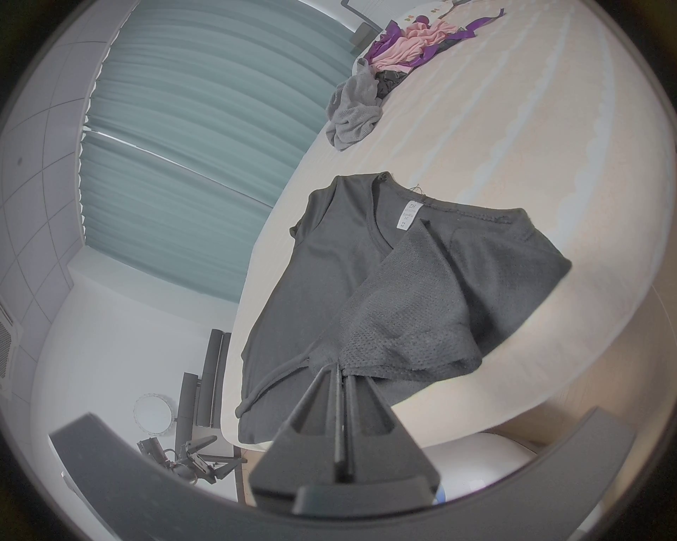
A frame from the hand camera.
Q1. How far apart, point to point, are the surface at (439, 113) and the surface at (240, 287) in feet?
A1. 8.8 ft

Q2. Which is further into the scene, the surface at (348, 262) or the surface at (212, 184)?
A2. the surface at (212, 184)

Q3. What's the depth of the surface at (240, 287) in this frame in feet?
A3. 7.7 ft

Q4. How long would a straight line from the surface at (212, 184) to the surface at (215, 395) be in feet?
A4. 7.0 ft

Q5. Quick one: depth of the surface at (277, 284) in feet?
A5. 1.4 ft

Q6. camera to the surface at (439, 113) distance pls
Answer in feet.
A6. 0.6 ft

Q7. Which is nearer in depth, the surface at (223, 160) or the surface at (215, 395)?
A7. the surface at (223, 160)

Q8. So how far is the surface at (223, 160) from the surface at (277, 284) in feet?
A8. 5.1 ft

